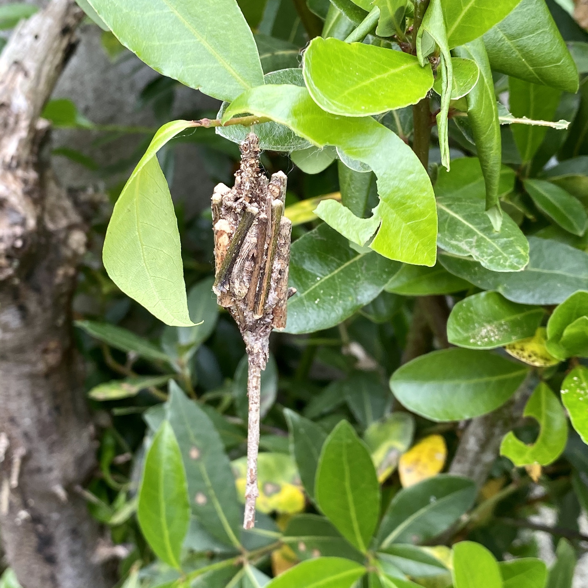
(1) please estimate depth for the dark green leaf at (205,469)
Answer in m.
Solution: Depth: 0.207 m.
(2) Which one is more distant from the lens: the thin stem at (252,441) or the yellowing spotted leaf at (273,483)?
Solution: The yellowing spotted leaf is farther.
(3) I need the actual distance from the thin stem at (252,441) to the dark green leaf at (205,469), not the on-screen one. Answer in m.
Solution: Roughly 0.078 m.
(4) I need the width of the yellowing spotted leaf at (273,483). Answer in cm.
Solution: 1.8 cm or so.
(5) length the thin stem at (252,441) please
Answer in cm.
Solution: Around 3.1 cm long.
